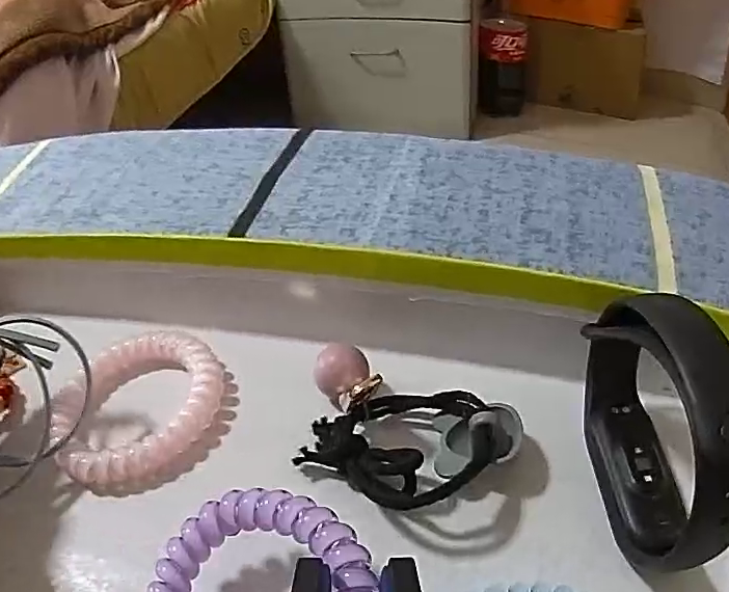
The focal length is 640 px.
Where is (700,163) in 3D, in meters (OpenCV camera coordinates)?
(0.738, -0.324, 1.269)

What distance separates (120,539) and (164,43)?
963 millimetres

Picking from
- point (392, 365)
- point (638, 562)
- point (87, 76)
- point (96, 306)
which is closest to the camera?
point (638, 562)

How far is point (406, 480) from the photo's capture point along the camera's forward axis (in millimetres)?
144

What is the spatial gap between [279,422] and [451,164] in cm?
14.1

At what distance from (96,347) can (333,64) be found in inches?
46.36

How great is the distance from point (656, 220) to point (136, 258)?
0.188 meters

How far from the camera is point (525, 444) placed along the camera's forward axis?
159mm

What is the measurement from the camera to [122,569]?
138 millimetres

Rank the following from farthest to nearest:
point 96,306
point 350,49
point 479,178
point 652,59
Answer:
point 652,59 > point 350,49 > point 479,178 > point 96,306

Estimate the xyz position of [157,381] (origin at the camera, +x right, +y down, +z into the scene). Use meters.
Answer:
(-0.062, 0.025, 0.185)

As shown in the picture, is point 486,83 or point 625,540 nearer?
point 625,540

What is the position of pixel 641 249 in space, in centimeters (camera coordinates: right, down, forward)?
(10.0, -2.0, 21.7)

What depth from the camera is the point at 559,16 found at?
4.219 ft

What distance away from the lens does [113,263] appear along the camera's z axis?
0.646ft

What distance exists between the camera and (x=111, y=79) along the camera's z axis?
2.647 feet

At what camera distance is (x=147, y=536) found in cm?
14.5

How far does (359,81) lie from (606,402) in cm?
122.7

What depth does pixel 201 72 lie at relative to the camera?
1044 mm

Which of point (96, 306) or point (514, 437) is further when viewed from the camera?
point (96, 306)

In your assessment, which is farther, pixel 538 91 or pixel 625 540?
pixel 538 91

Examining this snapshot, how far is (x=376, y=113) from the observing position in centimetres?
132.5
